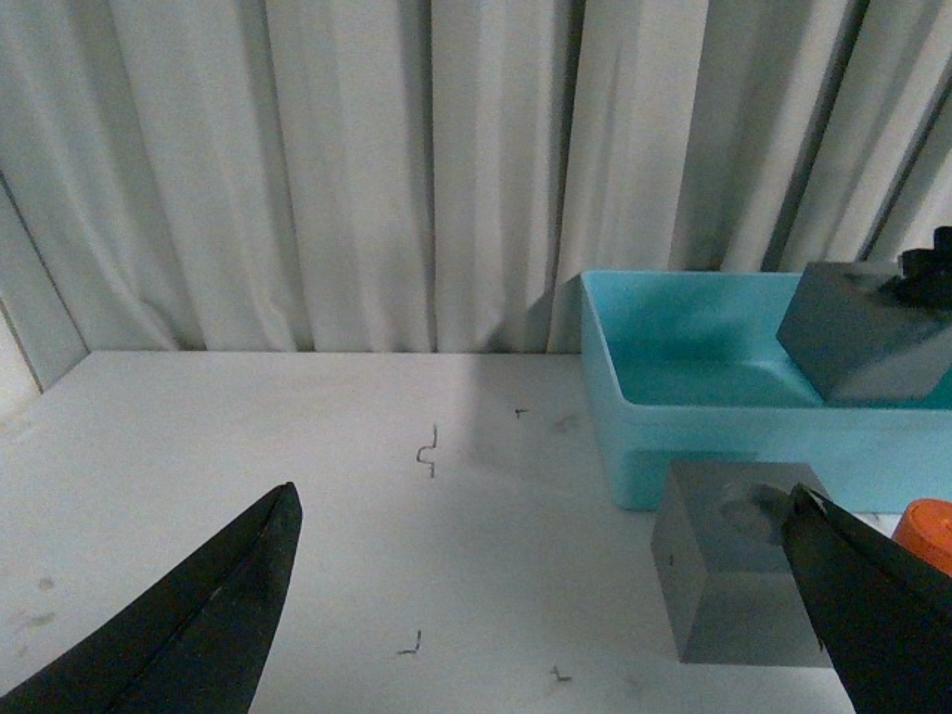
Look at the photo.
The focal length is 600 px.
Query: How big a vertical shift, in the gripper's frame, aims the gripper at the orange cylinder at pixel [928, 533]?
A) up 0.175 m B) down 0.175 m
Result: B
